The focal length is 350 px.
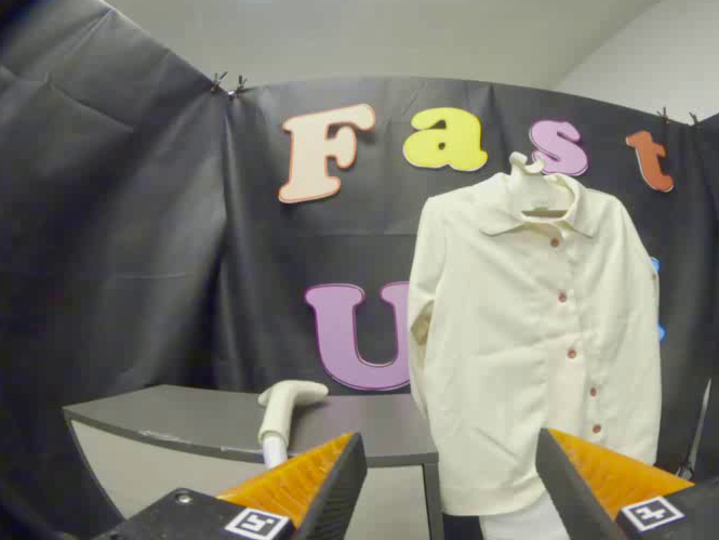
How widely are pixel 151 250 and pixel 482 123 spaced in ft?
3.154

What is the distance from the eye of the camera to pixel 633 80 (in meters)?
1.216

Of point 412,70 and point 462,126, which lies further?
point 412,70

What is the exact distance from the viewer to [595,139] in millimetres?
898

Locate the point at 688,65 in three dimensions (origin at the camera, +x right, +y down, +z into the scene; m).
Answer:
(1.403, -1.186, 0.820)

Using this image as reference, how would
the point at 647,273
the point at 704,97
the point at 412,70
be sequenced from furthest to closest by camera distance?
the point at 412,70, the point at 704,97, the point at 647,273

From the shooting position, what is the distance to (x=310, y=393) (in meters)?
0.515

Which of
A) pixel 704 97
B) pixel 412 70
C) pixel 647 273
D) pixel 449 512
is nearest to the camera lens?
pixel 449 512

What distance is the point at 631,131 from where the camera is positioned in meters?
0.897

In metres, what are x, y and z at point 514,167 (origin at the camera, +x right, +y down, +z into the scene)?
(0.279, -0.228, 0.596)

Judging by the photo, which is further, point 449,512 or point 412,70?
point 412,70

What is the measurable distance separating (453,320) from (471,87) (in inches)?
36.55

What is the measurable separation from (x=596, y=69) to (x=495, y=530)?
100.96 inches

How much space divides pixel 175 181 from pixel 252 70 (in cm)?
149.7

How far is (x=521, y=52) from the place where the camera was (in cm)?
170.4

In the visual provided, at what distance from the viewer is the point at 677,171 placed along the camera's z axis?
83.4cm

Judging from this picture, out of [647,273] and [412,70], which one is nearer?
[647,273]

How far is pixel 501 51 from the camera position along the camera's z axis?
171.8 cm

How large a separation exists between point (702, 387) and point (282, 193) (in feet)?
4.822

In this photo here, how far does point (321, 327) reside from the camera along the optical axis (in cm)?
87.5

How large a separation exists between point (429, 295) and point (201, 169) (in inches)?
29.90

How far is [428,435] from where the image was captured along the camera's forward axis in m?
0.386

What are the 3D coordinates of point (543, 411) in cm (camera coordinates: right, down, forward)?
(25.8, 24.1, 42.8)
